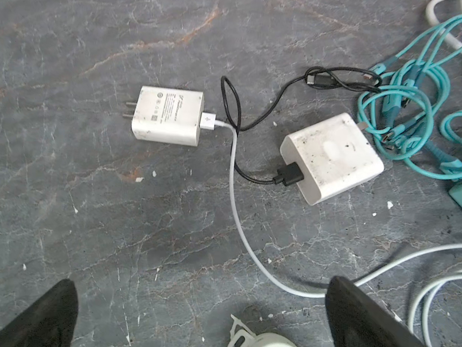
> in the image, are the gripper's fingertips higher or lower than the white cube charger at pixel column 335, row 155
The gripper's fingertips are lower in the image.
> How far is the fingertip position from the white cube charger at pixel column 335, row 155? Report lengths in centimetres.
About 15.5 centimetres from the white cube charger at pixel column 335, row 155.
